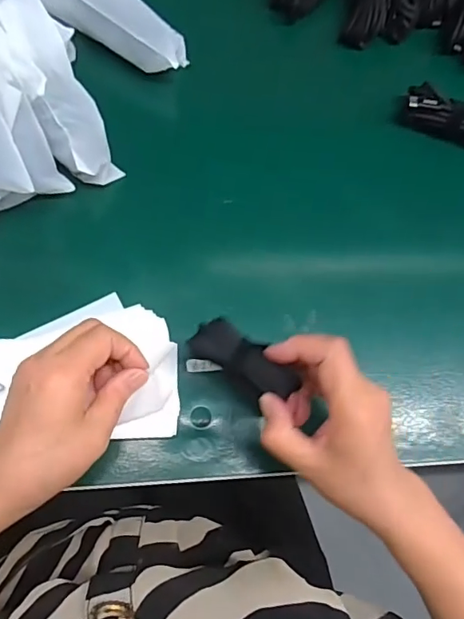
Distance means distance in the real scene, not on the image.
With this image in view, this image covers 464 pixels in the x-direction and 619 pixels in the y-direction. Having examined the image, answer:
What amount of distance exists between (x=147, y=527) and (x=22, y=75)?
0.349m

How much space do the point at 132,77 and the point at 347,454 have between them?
37.0 centimetres

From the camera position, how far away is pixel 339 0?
0.485m

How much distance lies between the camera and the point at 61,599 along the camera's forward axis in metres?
0.244

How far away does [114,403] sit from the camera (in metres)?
0.310

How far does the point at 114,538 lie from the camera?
34.7 cm

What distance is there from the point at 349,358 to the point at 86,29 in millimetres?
339

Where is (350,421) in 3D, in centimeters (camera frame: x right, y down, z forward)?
(6.9, 6.6, 28.2)

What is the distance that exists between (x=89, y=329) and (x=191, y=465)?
12.6cm

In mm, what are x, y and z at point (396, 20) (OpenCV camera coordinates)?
(140, -241, 462)

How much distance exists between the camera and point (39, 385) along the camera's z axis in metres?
0.279

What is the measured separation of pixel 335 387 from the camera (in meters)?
0.284

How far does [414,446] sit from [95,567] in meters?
0.254

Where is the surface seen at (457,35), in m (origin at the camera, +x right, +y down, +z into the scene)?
(0.197, -0.234, 0.472)

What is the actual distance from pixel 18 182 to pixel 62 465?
18.9cm

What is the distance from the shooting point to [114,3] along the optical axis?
416 millimetres

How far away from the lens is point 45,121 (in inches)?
15.64

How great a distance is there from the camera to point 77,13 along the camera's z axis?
42.2cm
